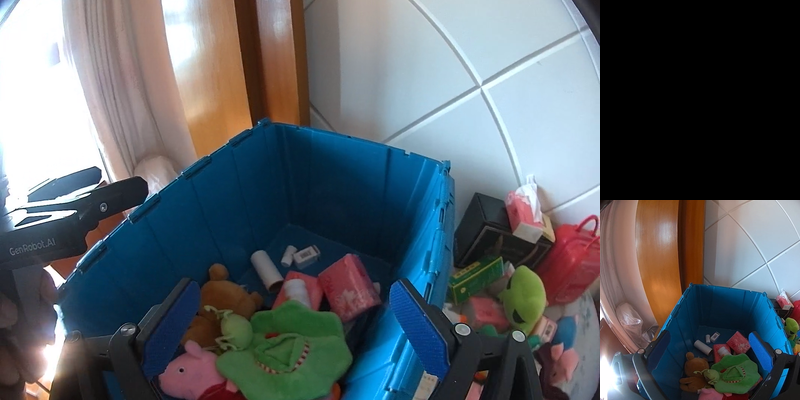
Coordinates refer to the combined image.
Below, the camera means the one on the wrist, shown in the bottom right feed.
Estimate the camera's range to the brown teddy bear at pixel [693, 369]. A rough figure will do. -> 31 centimeters
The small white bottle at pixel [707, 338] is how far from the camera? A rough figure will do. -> 52 centimeters
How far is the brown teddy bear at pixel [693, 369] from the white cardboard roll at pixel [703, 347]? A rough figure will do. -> 15 centimeters
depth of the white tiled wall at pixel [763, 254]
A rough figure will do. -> 46 centimeters
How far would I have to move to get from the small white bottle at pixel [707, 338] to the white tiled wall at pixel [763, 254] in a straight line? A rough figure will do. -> 65 centimeters
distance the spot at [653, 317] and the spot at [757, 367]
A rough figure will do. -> 108 centimeters
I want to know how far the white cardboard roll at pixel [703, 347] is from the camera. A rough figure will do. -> 45 centimeters
